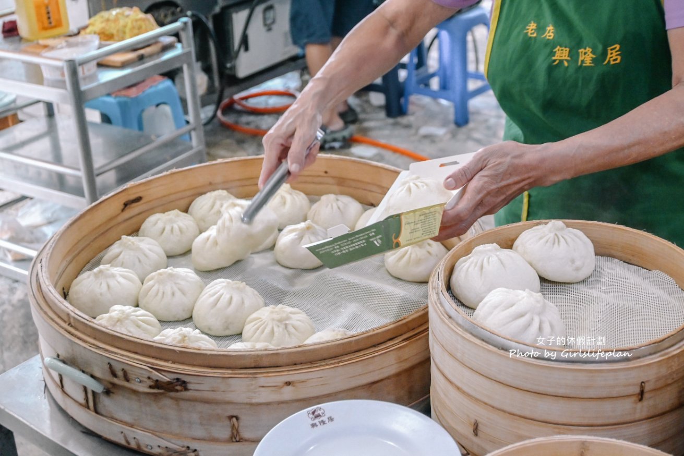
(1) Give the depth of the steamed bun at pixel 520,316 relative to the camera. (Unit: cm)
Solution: The estimated depth of the steamed bun at pixel 520,316 from the camera is 121 cm.
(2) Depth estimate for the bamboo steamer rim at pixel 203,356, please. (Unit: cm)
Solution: The distance between the lens and the bamboo steamer rim at pixel 203,356 is 129 cm.
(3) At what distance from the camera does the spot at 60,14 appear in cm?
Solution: The camera sees the spot at 60,14 at a depth of 246 cm.
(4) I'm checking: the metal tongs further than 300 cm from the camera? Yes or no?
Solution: No.
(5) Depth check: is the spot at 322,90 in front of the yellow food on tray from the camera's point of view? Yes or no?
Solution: Yes.
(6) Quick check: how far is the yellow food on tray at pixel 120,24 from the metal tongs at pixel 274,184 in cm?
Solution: The distance of the yellow food on tray at pixel 120,24 from the metal tongs at pixel 274,184 is about 120 cm.
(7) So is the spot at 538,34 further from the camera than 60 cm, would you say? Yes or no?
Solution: Yes.
